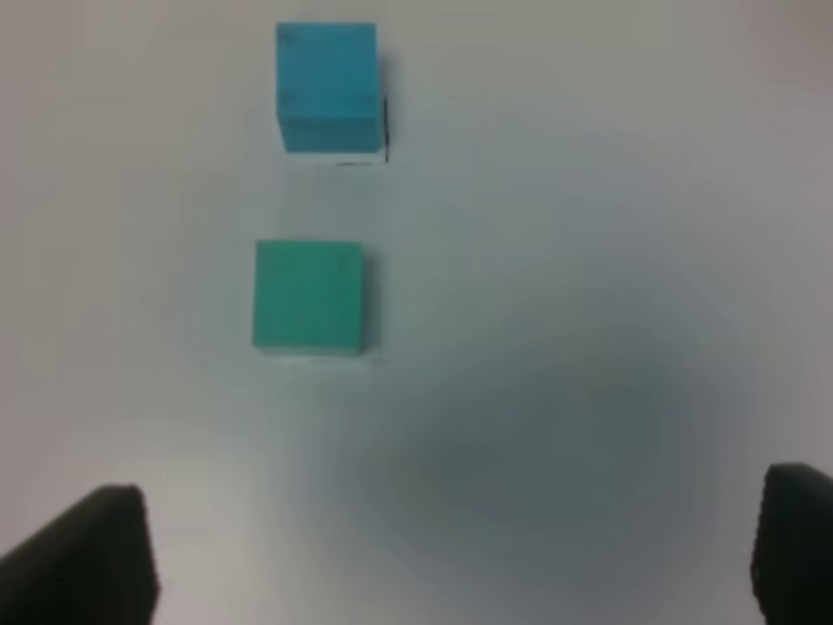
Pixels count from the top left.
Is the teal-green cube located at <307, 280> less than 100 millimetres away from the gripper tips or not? no
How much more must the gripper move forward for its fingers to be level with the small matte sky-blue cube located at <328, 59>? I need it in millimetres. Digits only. 225
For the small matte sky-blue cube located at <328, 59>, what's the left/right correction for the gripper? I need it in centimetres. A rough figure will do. left by 3
